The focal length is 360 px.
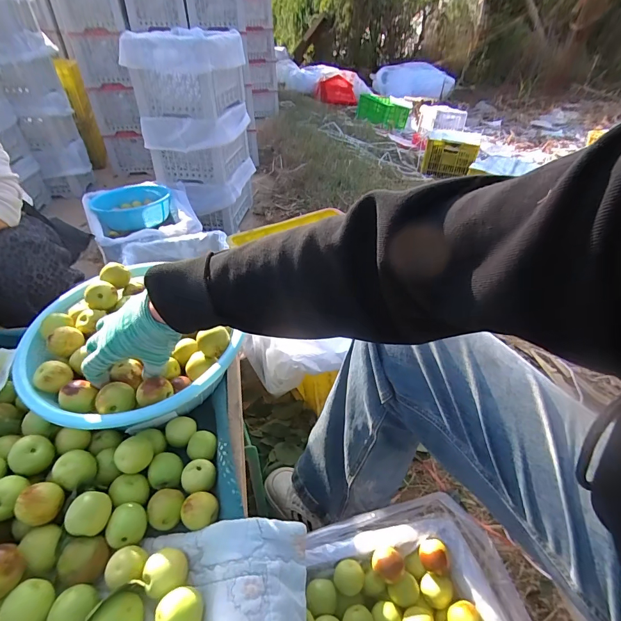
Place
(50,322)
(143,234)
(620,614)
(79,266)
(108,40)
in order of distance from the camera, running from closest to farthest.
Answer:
(620,614) → (50,322) → (143,234) → (79,266) → (108,40)

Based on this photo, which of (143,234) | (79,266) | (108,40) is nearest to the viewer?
(143,234)

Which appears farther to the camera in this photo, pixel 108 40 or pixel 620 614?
pixel 108 40

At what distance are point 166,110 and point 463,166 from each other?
2.084m

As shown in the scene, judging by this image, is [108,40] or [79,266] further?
[108,40]

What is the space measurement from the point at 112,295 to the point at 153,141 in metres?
1.062

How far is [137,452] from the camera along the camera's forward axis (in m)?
0.375

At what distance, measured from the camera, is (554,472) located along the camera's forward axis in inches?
14.29

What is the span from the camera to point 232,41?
1.340 metres

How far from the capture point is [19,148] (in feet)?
5.197

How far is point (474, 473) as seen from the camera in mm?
410

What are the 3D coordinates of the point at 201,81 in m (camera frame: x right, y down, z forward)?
(-0.355, -0.744, 1.184)

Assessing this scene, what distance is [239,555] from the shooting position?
0.318 metres

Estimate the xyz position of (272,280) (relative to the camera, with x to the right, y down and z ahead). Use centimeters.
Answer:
(-3.3, -2.6, 31.5)

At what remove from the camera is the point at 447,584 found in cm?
42.8

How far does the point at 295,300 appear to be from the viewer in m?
0.322

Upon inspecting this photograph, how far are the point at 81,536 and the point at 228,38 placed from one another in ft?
5.078

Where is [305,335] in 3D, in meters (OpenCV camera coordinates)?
(-0.005, 0.025, 0.361)

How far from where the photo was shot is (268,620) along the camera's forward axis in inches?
11.50

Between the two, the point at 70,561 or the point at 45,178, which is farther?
the point at 45,178

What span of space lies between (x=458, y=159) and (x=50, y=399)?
9.034 feet

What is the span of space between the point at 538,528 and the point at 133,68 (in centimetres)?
148.0

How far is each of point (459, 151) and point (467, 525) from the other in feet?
8.421
